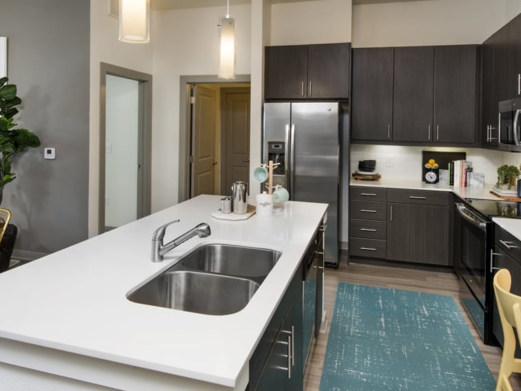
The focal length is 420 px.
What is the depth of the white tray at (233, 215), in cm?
260.2
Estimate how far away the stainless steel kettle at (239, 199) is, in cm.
263.5
